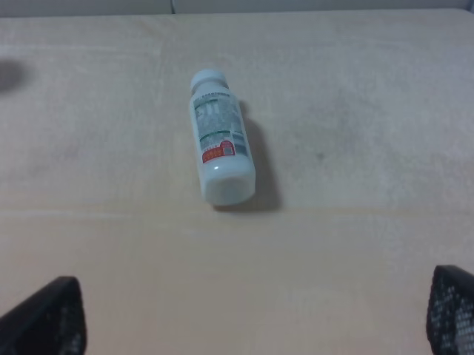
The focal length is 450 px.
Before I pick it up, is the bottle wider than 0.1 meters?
no
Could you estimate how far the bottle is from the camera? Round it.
Somewhere near 0.42 meters.
